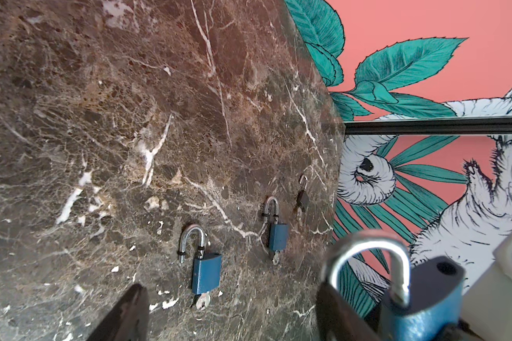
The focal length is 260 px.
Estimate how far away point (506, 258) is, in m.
0.160
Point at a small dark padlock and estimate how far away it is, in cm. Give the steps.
Position in the image: (279, 229)
Edges: (270, 196), (281, 250)
Apparent size = √((281 − 270)² + (250 − 196)²) = 55 px
Real size ≈ 8.7 cm
Distance = focal length × real size / apparent size = 260 × 8.7 / 55 = 41.1 cm
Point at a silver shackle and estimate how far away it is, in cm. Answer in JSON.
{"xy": [398, 287], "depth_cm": 9.7}
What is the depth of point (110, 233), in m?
0.217
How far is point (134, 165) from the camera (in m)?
0.234
